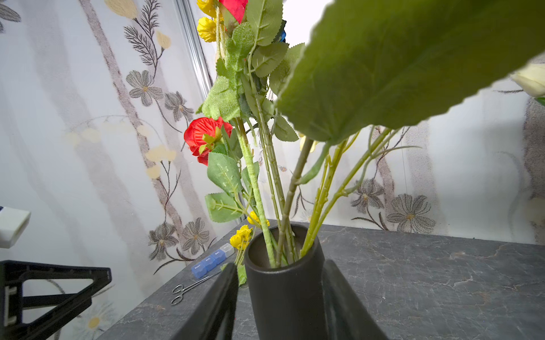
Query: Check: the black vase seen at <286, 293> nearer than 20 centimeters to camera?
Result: Yes
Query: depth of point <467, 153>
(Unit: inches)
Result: Roughly 15.8 inches
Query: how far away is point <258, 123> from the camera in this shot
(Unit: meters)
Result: Roughly 0.224 meters
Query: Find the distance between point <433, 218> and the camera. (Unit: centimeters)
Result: Roughly 45.6 centimeters
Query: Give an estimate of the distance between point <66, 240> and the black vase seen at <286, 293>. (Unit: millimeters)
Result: Roughly 563 millimeters
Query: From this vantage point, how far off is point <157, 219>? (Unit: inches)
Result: Roughly 22.8 inches
